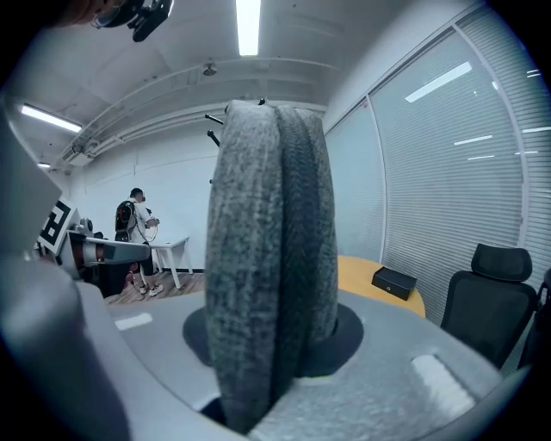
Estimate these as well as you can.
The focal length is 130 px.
How far into the scene is the surface at <176, 130>, counting from the camera?
A) 4.88 metres
B) 1.80 metres
C) 2.96 metres
B
Compute the depth of the grey shoulder strap seen at <268, 258> in camera coordinates.
0.05 metres
Depth to the surface at <339, 194>, please.
A) 0.82 metres
B) 1.71 metres
C) 1.18 metres
D) 0.57 metres
B
Is the camera more than 3.2 metres away from the surface at <297, 99>?
A) Yes
B) No
B
Could you check which is nearer to the camera, the surface at <179, 219> or the surface at <343, 135>?
A) the surface at <343, 135>
B) the surface at <179, 219>
A
Which is the more distant of the surface at <172, 232> and the surface at <379, 120>?
A) the surface at <172, 232>
B) the surface at <379, 120>
A
what is distance between the surface at <339, 194> and the grey shoulder strap seen at <268, 258>
A) 1.92 metres
B) 1.18 metres
A
Taking depth into account, what's the distance between the surface at <379, 120> and the surface at <179, 219>?
A) 3.07 metres
B) 5.56 metres
A
